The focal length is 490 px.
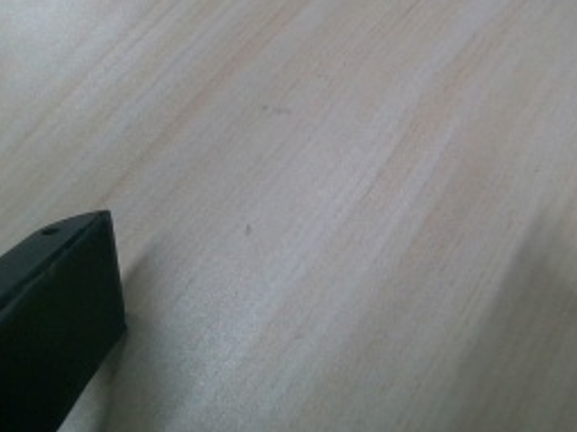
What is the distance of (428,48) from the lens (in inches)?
5.00

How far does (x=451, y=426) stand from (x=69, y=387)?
0.07 metres

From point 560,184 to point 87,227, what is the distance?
0.10 metres

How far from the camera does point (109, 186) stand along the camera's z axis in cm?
11.3

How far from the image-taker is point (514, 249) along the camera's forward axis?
103 mm

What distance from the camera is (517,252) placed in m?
0.10

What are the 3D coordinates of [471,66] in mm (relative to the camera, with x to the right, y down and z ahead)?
(48, -39, 124)

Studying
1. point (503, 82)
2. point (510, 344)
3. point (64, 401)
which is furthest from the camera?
point (503, 82)

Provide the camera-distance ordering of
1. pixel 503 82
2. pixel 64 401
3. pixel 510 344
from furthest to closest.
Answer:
pixel 503 82, pixel 510 344, pixel 64 401

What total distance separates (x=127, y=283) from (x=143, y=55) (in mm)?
62

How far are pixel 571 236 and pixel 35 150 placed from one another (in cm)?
12.3

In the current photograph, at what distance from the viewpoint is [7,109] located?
0.403 feet

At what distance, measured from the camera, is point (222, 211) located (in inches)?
4.30

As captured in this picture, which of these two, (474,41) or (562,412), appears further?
(474,41)

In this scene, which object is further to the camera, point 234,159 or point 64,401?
point 234,159

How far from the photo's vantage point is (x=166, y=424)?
9.2 centimetres

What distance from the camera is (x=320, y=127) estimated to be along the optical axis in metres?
0.12

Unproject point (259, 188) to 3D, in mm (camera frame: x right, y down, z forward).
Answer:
(-7, -6, 111)

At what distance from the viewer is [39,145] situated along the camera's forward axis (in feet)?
0.39

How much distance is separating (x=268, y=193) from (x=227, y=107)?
26 millimetres

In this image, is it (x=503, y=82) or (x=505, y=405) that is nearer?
(x=505, y=405)

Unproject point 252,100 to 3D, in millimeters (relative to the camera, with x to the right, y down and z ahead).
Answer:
(-9, -29, 121)
